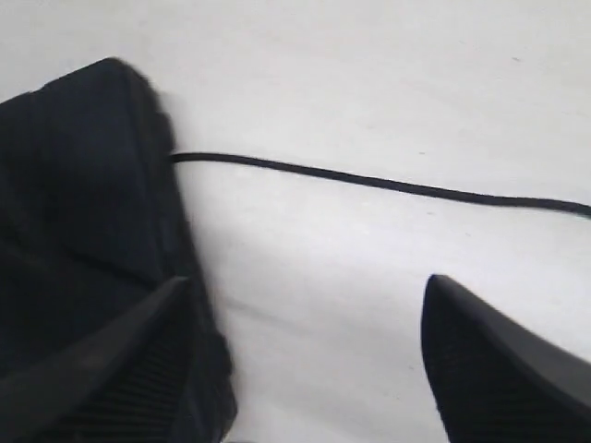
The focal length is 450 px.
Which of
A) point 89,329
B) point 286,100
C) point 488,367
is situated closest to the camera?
point 488,367

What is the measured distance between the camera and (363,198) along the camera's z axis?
328 mm

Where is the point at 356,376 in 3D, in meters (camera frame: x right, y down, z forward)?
(0.042, 0.117, 0.308)

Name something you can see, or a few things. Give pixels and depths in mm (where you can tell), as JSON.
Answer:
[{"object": "cord", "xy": [387, 185]}, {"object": "case", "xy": [82, 213], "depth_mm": 299}]

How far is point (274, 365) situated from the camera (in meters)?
0.319

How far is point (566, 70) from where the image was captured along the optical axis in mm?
318

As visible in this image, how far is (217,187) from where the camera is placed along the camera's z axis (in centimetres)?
35.0

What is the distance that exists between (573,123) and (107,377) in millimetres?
335

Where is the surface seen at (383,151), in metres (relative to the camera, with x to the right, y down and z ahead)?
(0.065, -0.037, 0.331)

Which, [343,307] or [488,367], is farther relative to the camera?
[343,307]

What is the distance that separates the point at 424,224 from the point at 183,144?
0.194 meters

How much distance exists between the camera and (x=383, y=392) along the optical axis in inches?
11.93

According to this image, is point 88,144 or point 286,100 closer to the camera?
point 88,144

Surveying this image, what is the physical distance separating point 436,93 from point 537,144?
77mm

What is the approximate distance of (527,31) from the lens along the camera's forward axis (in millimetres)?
328

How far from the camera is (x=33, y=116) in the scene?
31.7 centimetres

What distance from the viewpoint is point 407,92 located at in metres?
0.336

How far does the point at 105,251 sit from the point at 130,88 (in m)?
0.111
